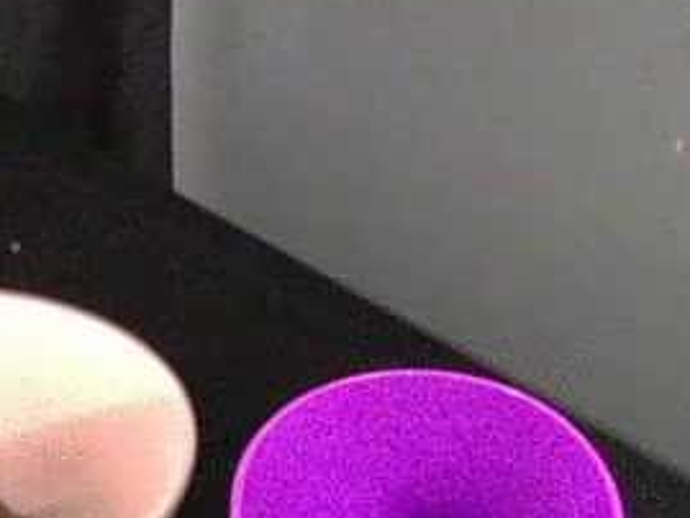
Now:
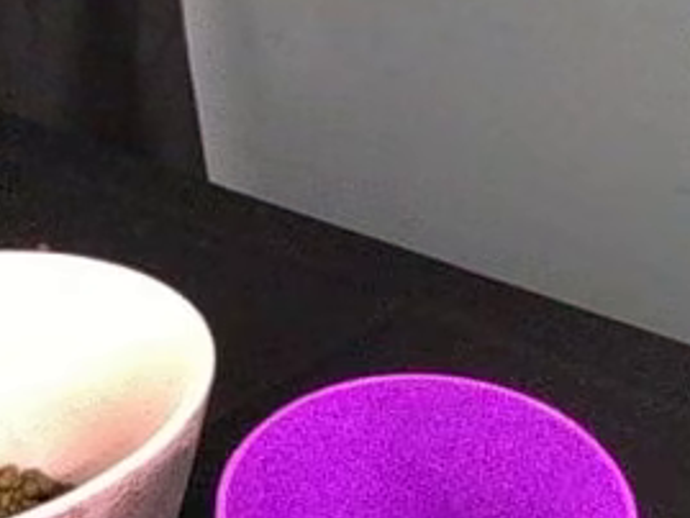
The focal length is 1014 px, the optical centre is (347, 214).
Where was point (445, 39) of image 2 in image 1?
[426, 72]
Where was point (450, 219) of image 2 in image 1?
[404, 244]
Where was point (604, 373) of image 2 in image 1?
hidden
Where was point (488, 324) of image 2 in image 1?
hidden
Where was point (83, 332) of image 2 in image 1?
[63, 382]
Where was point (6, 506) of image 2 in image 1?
out of view
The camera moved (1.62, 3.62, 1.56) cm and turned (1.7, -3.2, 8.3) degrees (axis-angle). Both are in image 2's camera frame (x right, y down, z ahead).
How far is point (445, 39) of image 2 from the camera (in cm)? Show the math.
Same point in image 1: (426, 72)
Lens distortion: small
With the camera's turn undone = (426, 72) rotated by (-1.7, 3.2, -8.3) degrees = (463, 88)
Parallax in y = 88 - 39 = 49 px
Pixels from centre = 88 - 214 = -126 px
Depth = (focal length * move down - pixels from centre * move ahead) / parallax = (1014 * 3.62 - (-126) * 1.56) / 49 = (3670.68 - (-196.56)) / 49 = 3867.24 / 49 = 78.9 cm
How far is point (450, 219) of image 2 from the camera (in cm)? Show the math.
Same point in image 1: (404, 244)
Lens distortion: small
With the camera's turn undone = (404, 244) rotated by (-1.7, 3.2, -8.3) degrees = (467, 262)
Parallax in y = 262 - 219 = 43 px
Pixels from centre = 262 - 214 = 48 px
Depth = (focal length * move down - pixels from centre * move ahead) / parallax = (1014 * 3.62 - 48 * 1.56) / 43 = (3670.68 - 74.88) / 43 = 3595.8 / 43 = 83.6 cm
